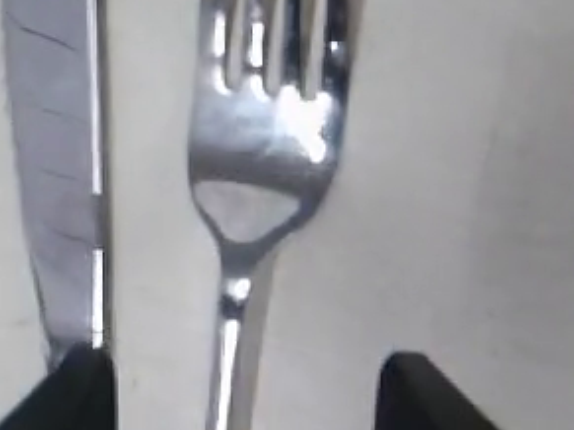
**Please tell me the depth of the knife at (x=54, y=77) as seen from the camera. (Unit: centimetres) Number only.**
16.3

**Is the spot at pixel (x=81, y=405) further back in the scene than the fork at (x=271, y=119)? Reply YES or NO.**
NO

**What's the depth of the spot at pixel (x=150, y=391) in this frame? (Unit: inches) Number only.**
6.8

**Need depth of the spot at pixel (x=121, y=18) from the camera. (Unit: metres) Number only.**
0.159

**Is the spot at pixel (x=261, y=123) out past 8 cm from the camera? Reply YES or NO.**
YES

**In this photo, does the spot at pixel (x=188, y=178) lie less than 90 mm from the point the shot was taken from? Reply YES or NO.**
NO

